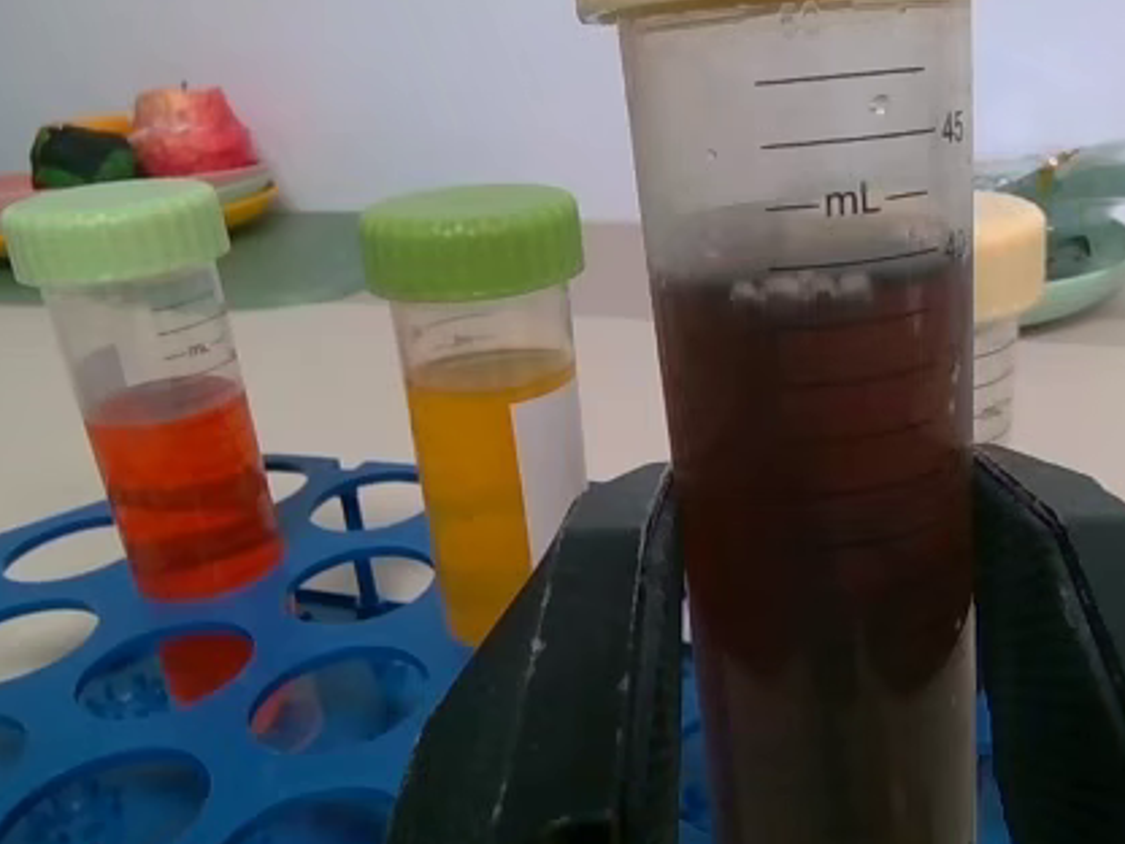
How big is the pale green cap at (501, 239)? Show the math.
Actual span ≈ 3.4 cm
Opposite edges: (364, 253), (580, 232)
Apparent span = √((580 − 364)² + (253 − 232)²) = 217 px
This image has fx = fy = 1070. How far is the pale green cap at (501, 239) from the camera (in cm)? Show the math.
Distance = focal length × actual span ÷ apparent span = 1070 × 3.4 ÷ 217 = 16.8 cm
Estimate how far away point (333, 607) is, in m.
0.221
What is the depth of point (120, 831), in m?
0.162
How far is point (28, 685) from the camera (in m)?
0.187
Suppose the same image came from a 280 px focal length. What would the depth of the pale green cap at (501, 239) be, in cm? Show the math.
Distance = focal length × actual span ÷ apparent span = 280 × 3.4 ÷ 217 = 4.4 cm
